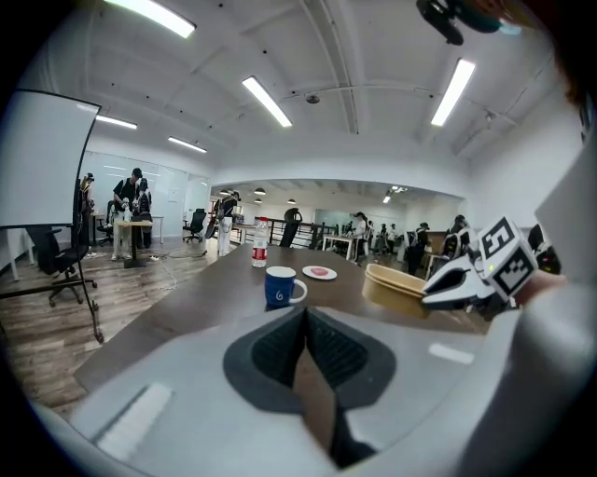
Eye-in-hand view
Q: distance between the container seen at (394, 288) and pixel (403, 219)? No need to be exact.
562 cm
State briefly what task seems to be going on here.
Handling tableware with grippers
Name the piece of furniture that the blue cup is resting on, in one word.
Table
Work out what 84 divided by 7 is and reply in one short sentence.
84 divided by 7 is 12.
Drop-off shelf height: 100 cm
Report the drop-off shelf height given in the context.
100 cm
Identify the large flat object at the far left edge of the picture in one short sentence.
It is a whiteboard on a stand with wheels.
